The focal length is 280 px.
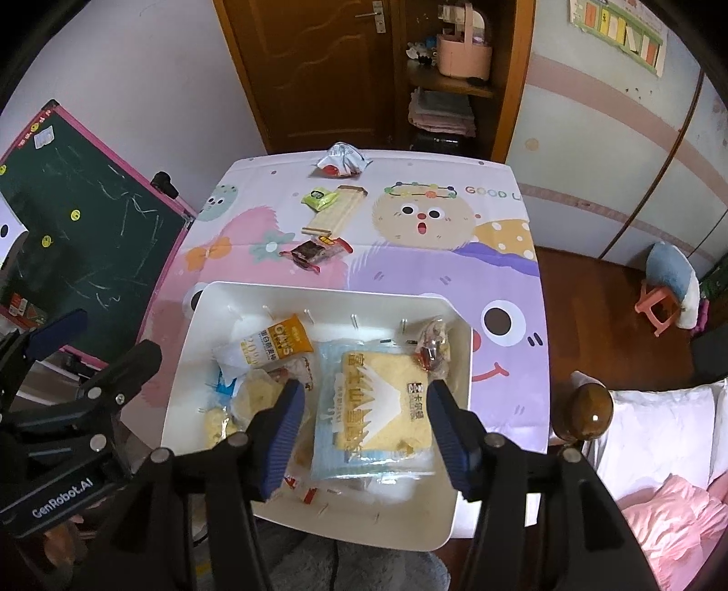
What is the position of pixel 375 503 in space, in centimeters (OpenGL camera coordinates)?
(1.2, -21.9, -26.5)

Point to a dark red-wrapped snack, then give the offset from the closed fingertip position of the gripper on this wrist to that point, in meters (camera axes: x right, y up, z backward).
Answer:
(314, 250), offset (-0.076, 0.129, -0.272)

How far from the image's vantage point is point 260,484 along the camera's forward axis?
0.06 m

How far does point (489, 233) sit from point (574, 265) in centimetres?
113.3

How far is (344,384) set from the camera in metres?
0.27

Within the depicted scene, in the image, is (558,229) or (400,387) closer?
(400,387)

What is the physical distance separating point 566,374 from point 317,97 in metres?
1.86

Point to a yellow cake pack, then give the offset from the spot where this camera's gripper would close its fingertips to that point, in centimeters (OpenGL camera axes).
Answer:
(382, 400), offset (1.6, -4.9, -13.2)

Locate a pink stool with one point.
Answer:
(658, 309)

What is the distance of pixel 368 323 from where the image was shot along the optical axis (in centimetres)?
33.5

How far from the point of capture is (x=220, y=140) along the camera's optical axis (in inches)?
43.21

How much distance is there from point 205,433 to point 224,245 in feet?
1.08

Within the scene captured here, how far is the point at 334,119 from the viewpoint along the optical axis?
1.34 meters

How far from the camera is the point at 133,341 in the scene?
54.3 centimetres

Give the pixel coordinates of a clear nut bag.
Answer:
(432, 346)

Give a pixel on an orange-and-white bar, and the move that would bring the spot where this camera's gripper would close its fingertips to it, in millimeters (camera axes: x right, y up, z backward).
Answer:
(269, 348), offset (-121, -8, -201)

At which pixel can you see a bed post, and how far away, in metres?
(587, 412), 0.362 metres

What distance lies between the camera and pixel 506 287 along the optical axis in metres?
0.37

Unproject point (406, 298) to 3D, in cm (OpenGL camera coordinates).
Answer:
(4.3, 1.5, -28.2)

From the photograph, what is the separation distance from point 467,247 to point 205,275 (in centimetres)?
44.3

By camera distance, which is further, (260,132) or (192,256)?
(260,132)

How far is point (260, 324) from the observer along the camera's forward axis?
0.37 metres
